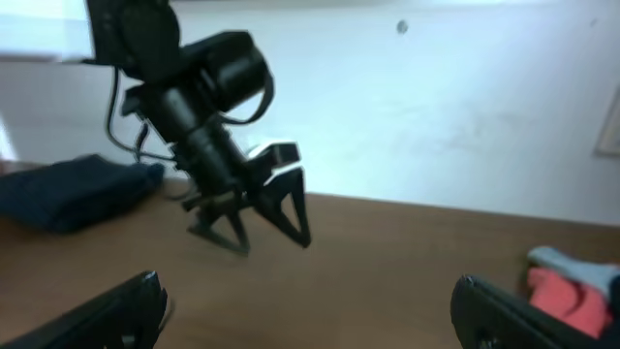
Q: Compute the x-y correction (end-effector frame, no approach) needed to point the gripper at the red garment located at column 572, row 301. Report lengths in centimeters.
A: 30.9 right / 21.6 down
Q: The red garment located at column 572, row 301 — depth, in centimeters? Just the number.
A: 36.4
